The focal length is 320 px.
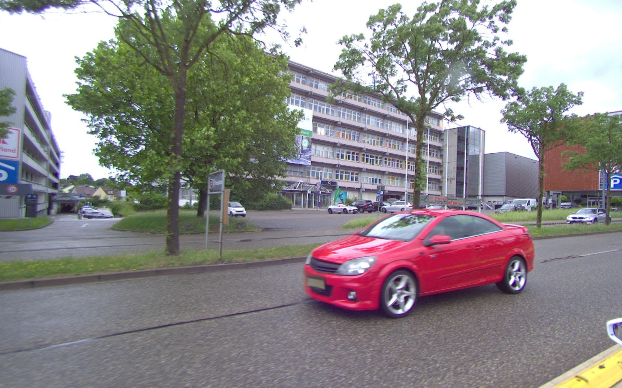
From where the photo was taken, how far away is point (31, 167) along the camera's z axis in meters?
46.1

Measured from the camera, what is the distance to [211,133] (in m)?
13.9

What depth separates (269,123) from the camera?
17267 mm

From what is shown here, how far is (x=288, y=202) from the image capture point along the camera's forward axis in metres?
47.7

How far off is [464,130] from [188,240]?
2393cm

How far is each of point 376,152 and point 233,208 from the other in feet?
165

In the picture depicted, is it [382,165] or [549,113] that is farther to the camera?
[382,165]

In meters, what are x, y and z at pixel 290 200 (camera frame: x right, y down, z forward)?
(-3.47, 0.59, 48.29)

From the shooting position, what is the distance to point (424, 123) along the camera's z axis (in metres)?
12.4

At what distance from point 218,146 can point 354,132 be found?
2253 inches

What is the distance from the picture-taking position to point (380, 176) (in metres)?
75.3

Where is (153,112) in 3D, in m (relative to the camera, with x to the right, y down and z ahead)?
(-7.22, -3.67, 14.40)

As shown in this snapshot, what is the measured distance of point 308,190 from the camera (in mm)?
56339

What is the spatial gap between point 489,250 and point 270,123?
13623mm

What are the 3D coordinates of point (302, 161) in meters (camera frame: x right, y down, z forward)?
(-2.07, -6.36, 60.21)

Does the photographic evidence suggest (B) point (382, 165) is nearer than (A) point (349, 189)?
No

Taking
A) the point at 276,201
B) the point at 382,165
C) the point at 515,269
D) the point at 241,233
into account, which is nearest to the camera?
the point at 515,269

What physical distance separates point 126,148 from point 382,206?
3073cm

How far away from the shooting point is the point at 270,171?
61.2 feet

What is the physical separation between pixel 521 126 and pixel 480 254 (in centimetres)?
1705

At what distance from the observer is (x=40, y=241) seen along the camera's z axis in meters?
11.4

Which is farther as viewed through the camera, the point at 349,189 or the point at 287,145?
the point at 349,189

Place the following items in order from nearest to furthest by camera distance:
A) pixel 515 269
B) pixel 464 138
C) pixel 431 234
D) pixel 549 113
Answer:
pixel 431 234, pixel 515 269, pixel 549 113, pixel 464 138
